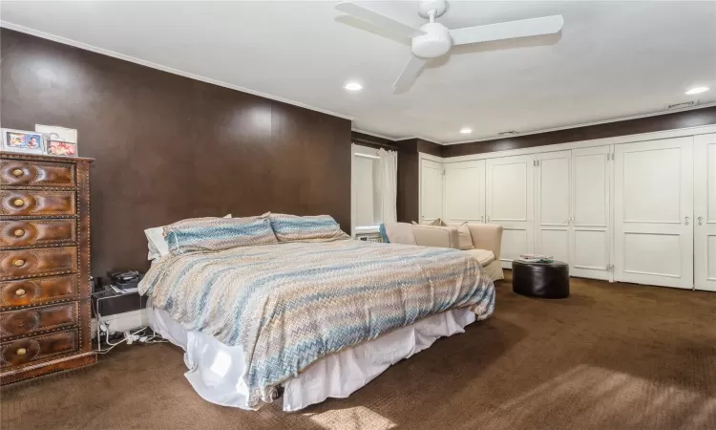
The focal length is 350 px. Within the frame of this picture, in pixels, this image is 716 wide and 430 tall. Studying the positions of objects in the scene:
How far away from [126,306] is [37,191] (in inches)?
46.9

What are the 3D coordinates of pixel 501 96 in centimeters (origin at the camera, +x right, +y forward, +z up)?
(162, 390, 133)

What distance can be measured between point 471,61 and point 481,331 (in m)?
2.30

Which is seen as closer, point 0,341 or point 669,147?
point 0,341

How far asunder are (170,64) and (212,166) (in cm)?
96

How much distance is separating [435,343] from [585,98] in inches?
132

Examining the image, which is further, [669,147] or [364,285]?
[669,147]

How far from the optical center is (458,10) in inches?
87.4

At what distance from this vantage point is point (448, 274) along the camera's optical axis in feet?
8.39

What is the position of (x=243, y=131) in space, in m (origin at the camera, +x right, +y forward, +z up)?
(-1.22, 3.70, 0.89)

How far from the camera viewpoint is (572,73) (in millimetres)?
3227

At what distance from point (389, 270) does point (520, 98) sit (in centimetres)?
298

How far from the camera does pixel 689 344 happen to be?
262 centimetres

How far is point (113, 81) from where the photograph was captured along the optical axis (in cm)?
287

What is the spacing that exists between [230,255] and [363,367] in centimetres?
125

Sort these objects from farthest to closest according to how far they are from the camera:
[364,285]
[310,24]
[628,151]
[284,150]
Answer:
1. [628,151]
2. [284,150]
3. [310,24]
4. [364,285]

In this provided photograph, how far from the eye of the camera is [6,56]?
242 centimetres

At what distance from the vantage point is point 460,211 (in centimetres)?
654

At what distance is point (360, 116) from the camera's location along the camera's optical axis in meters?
4.73

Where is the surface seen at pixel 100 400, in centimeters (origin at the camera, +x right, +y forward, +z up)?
(-138, 185, -99)

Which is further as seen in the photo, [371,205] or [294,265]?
[371,205]

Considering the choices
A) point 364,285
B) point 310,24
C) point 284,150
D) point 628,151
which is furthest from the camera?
point 628,151

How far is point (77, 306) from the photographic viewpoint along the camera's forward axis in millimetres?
2232
